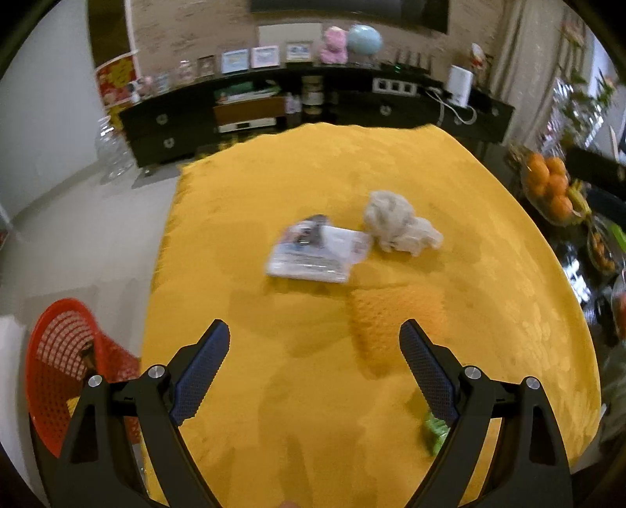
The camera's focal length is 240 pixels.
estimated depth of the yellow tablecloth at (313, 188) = 30.4 centimetres
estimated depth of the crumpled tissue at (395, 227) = 22.1 centimetres
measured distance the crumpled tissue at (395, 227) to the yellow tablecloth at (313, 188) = 13.0 centimetres
